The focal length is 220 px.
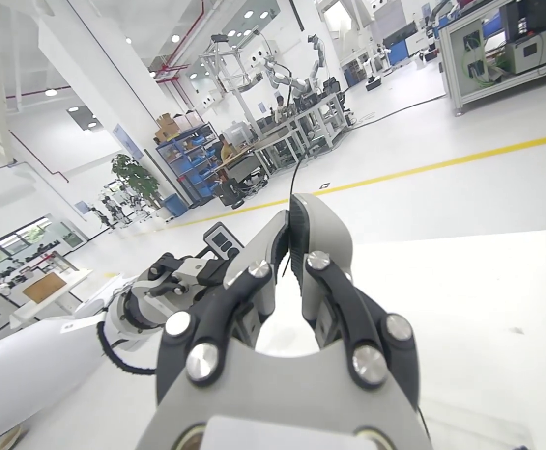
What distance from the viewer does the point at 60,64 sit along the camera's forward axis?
13.486 ft

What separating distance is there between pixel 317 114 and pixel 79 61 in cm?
440.2

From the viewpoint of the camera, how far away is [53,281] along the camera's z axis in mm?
2249

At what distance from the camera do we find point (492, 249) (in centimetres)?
35.2

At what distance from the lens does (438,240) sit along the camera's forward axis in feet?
1.384

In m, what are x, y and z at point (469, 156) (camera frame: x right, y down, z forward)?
(1.612, -0.563, 1.637)

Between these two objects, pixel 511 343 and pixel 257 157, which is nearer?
pixel 511 343

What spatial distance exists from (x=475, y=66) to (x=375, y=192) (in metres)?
1.784

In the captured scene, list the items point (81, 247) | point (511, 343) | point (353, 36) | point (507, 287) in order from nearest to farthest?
point (511, 343) → point (507, 287) → point (353, 36) → point (81, 247)

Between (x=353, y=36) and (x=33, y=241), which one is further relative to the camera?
(x=33, y=241)

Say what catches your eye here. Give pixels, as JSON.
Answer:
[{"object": "black cable", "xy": [123, 364]}]

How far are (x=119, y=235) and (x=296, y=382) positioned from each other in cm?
738.9

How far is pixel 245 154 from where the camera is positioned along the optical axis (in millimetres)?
4211

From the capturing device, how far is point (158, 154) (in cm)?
485.7

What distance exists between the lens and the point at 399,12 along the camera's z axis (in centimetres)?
429.8

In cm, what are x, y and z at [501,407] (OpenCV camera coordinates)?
(23.8, 18.9, 22.5)

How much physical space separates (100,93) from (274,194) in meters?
3.935

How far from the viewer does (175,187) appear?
513.5cm
